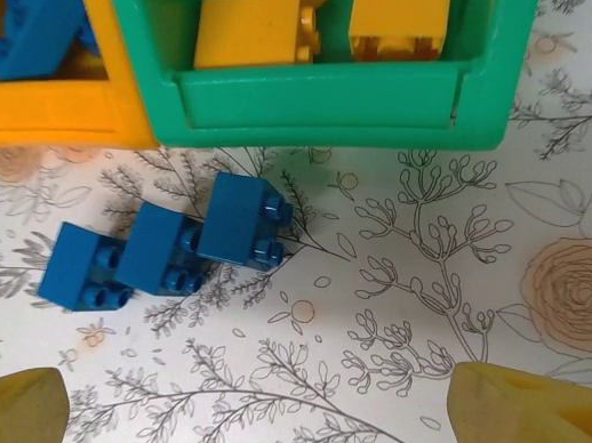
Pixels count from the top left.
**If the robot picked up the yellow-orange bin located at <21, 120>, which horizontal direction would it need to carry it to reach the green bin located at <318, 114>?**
right

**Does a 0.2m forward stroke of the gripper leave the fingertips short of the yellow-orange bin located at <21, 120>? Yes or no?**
no

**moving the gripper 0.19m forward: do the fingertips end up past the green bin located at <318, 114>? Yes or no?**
yes

